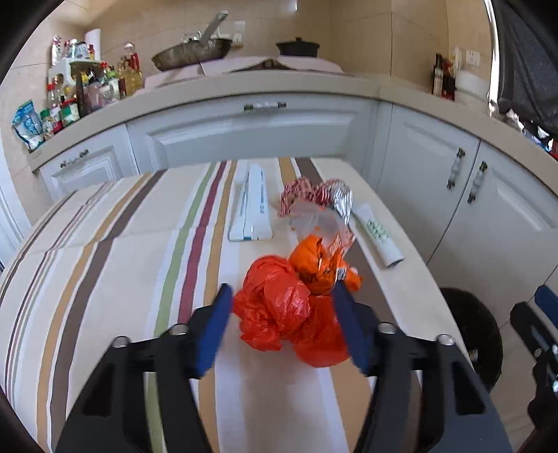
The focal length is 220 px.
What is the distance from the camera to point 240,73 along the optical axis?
0.425 metres

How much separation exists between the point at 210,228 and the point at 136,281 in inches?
3.93

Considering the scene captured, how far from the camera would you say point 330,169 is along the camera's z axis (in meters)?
0.354

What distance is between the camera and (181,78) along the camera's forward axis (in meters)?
0.473

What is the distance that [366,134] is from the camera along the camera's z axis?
670mm

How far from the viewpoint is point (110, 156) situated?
1.402 feet

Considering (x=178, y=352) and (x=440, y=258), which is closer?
(x=178, y=352)

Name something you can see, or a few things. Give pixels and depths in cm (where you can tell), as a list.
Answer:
- crumpled red plastic bag (279, 313): 10.5 cm
- orange snack wrapper (314, 264): 14.0 cm
- striped tablecloth (122, 244): 20.9 cm
- red-checked wrapper (303, 192)

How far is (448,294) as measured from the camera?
1.132 ft

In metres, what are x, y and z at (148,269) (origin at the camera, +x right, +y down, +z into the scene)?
(-0.134, 0.035, 0.181)

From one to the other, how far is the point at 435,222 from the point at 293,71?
0.599 meters

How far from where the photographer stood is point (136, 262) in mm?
188

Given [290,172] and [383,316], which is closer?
[383,316]

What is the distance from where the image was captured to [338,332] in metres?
0.098

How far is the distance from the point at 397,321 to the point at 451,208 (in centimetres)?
51.6

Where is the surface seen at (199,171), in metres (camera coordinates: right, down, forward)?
(-0.151, -0.114, 0.358)

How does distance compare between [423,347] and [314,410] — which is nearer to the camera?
[423,347]

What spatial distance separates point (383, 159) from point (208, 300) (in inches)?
29.56
